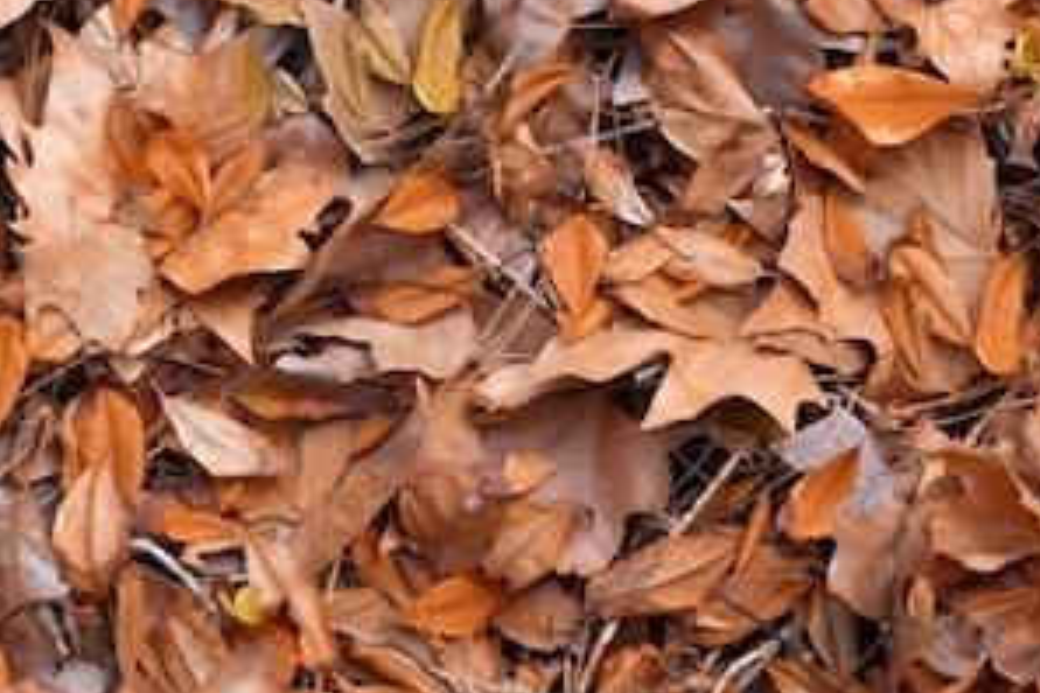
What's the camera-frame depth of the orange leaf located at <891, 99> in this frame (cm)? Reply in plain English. About 86.0 cm from the camera.
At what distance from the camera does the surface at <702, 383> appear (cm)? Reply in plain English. 86.0 cm from the camera.
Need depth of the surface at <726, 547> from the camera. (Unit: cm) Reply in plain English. Depth: 87.5 cm.
